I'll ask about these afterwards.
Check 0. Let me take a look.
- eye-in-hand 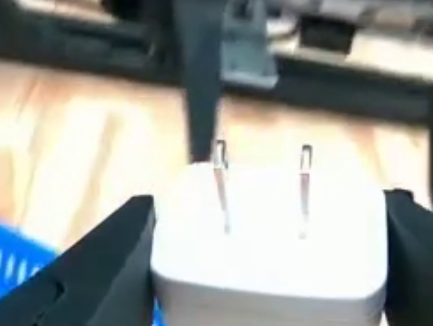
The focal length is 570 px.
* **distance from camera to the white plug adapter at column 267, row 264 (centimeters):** 9.1
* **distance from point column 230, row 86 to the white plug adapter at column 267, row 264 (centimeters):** 42.4
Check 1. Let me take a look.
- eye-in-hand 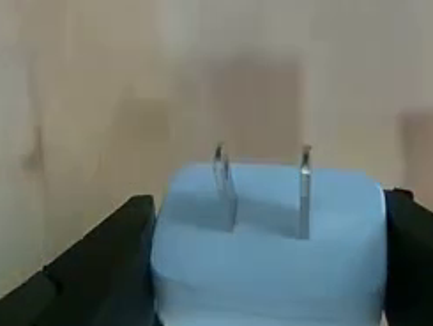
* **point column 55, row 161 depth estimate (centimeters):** 19.8
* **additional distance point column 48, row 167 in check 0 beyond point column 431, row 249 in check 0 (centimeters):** 32.2
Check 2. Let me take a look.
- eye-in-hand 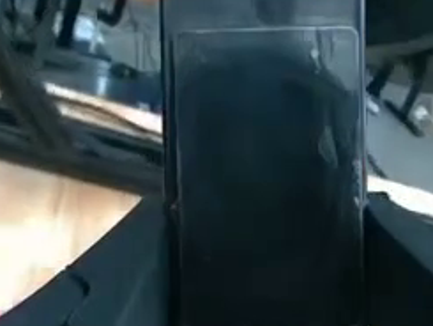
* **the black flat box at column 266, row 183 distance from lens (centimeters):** 9.4
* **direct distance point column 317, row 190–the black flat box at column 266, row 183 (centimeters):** 0.8
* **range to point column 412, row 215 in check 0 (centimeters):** 9.4
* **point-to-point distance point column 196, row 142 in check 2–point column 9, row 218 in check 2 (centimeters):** 32.1
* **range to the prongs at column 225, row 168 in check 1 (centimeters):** 9.9
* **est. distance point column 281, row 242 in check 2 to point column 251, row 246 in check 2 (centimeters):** 0.5
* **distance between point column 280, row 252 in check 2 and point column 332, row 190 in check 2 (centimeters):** 1.3
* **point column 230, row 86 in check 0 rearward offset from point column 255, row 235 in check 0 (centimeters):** 41.2
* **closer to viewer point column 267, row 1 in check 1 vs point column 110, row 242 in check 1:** point column 110, row 242 in check 1
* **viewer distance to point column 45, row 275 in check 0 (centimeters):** 7.5
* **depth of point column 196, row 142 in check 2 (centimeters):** 9.4
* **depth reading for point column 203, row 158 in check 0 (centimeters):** 17.8
